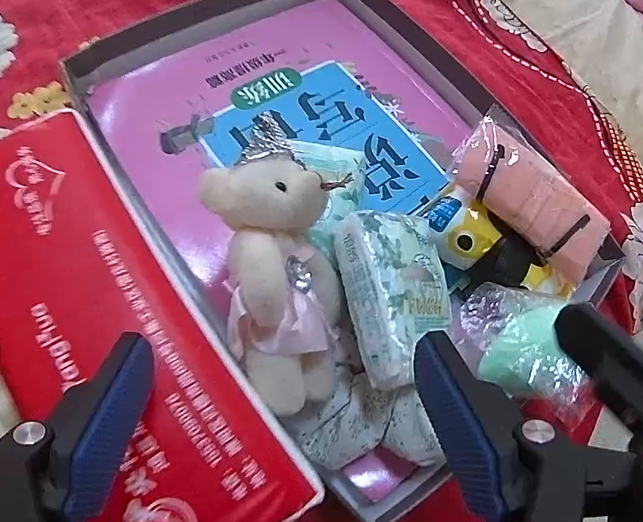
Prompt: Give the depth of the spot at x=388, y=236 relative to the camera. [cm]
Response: 20.0

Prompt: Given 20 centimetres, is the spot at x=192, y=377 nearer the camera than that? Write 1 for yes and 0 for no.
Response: 1

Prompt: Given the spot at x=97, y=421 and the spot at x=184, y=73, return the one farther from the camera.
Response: spot at x=184, y=73

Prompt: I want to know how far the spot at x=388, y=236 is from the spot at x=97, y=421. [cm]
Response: 14.5

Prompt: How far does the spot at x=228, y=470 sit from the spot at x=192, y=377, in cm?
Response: 3.2

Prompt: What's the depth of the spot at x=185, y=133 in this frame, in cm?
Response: 25.6

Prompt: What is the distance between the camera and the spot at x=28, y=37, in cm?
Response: 26.6

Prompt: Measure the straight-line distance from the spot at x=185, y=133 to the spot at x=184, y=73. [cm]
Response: 4.8

